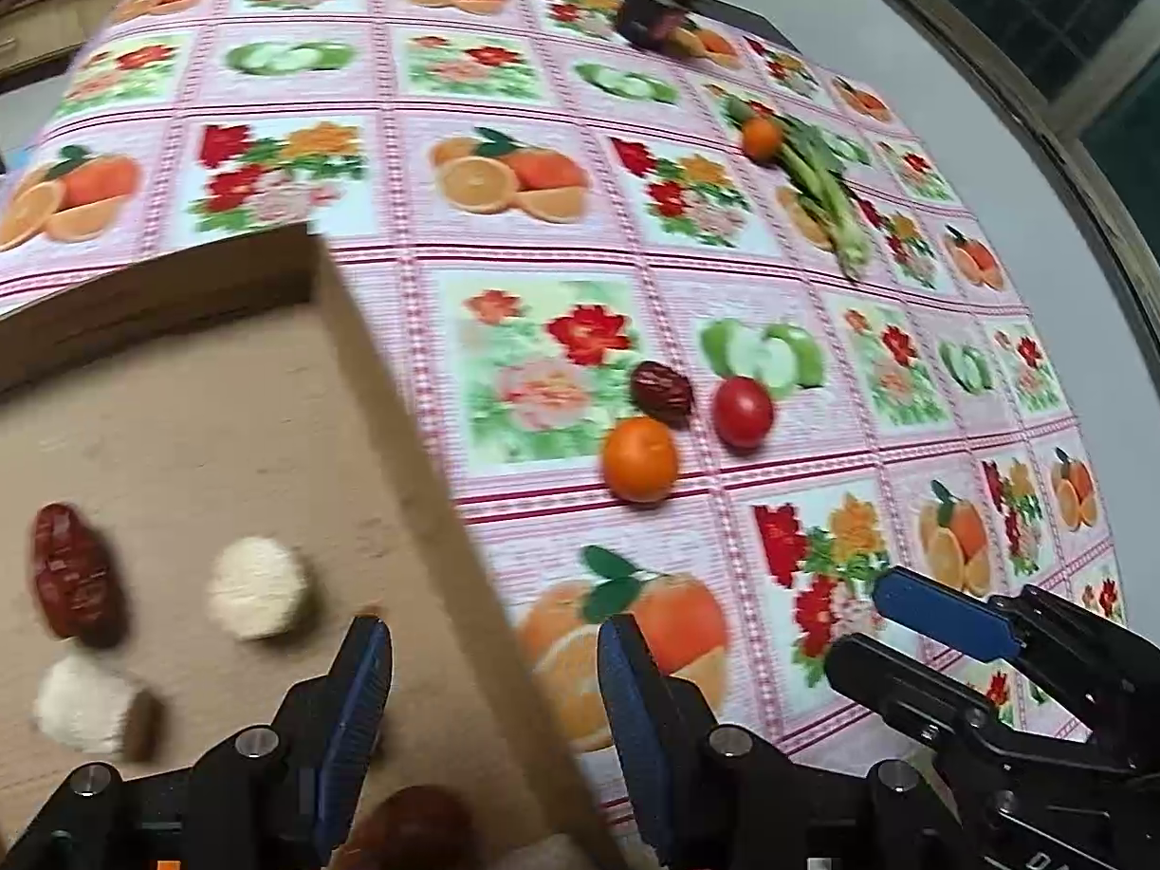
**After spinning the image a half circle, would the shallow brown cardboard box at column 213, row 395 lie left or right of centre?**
Right

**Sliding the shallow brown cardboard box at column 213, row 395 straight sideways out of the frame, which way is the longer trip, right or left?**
Right

